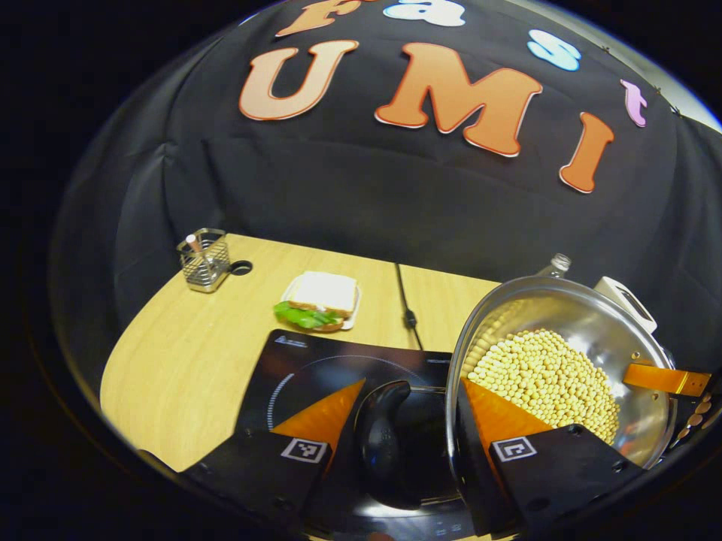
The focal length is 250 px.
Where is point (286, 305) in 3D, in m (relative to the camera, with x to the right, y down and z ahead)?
(-0.127, 0.065, 0.386)

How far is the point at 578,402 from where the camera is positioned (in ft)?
0.387

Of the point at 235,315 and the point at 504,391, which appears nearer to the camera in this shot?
the point at 504,391

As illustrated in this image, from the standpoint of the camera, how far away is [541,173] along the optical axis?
16.20 inches

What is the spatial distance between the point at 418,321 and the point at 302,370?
258mm

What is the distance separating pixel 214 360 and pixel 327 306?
8.35 inches

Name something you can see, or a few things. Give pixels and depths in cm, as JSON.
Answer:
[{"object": "pot", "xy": [594, 331], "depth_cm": 16.6}, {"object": "induction cooktop", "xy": [317, 369], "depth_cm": 27.3}]

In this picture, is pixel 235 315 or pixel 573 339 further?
pixel 235 315

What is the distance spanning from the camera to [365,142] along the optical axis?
478 mm

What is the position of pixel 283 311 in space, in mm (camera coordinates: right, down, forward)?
(-128, 74, 371)

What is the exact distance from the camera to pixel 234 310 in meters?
0.381

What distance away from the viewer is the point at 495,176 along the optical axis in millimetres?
465

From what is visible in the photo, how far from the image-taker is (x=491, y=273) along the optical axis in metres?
0.635

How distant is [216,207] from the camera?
64.3cm

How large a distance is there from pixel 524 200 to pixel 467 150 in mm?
204

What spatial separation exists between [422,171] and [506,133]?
0.765ft

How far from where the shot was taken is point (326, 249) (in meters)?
0.674

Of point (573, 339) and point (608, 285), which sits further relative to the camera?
point (608, 285)
